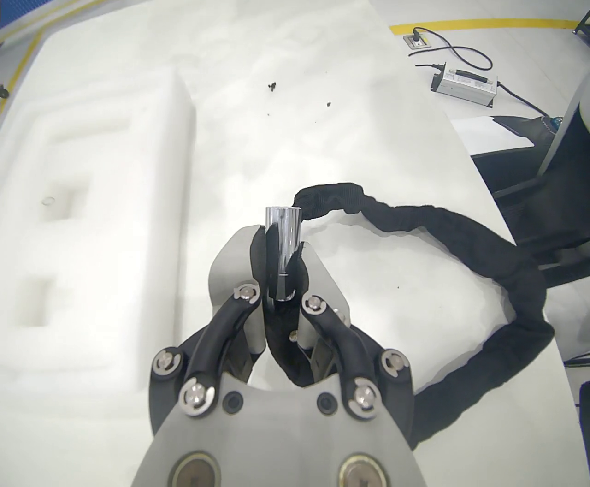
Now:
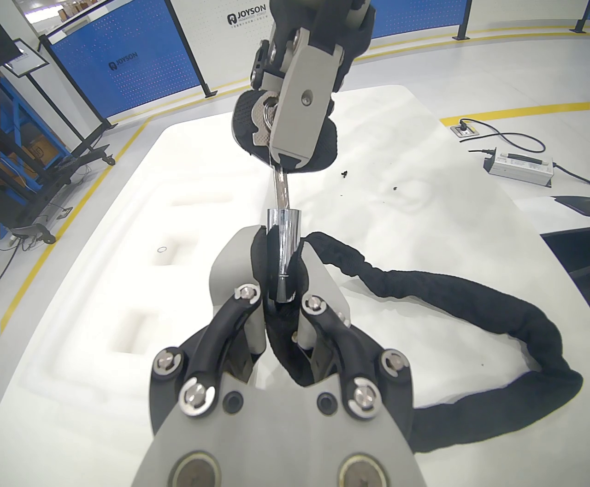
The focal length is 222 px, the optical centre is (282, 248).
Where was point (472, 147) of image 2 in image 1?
[423, 61]
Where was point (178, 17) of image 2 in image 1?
out of view
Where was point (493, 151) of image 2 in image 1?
[442, 66]
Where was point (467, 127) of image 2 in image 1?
[420, 37]
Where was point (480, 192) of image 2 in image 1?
[416, 107]
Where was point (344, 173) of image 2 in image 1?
[271, 85]
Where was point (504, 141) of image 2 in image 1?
[454, 56]
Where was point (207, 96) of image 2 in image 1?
out of view
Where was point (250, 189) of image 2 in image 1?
[150, 111]
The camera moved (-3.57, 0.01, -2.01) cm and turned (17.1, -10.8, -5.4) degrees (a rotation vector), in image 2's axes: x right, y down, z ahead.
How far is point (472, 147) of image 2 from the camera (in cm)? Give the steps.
Match in image 1: (423, 61)
Lens distortion: too large to triangulate
Depth ≈ 117.3 cm
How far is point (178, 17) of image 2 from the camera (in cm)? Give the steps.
Match in image 1: out of view, so can't triangulate
Depth ≈ 209.2 cm
